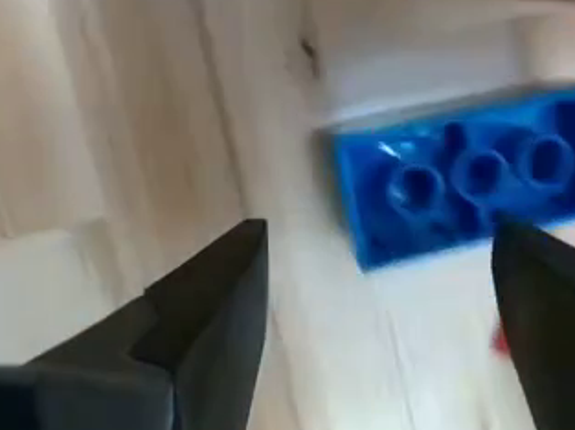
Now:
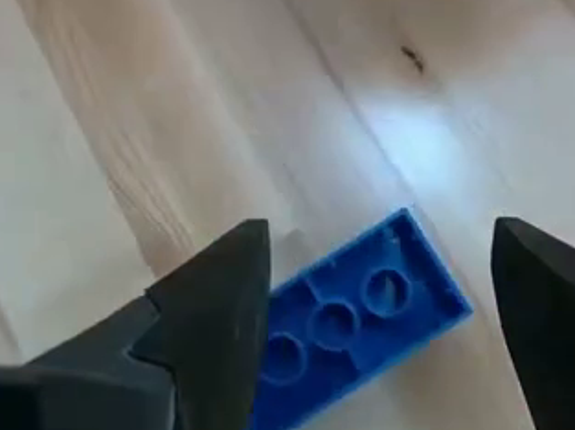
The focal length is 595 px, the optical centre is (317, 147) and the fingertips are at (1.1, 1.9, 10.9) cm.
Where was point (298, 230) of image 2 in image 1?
[104, 219]
